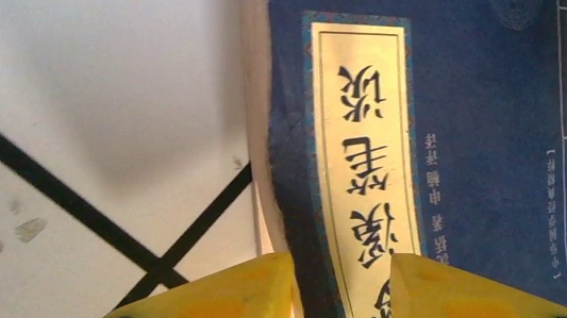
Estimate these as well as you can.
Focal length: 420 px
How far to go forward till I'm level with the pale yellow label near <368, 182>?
0.9 inches
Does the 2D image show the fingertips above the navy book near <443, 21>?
no
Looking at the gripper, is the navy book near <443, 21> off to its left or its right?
right
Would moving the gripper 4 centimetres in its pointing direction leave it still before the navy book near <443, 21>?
yes
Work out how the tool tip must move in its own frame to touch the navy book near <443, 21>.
right: 1.2 inches, then up: 1.7 inches, then forward: 2.2 inches
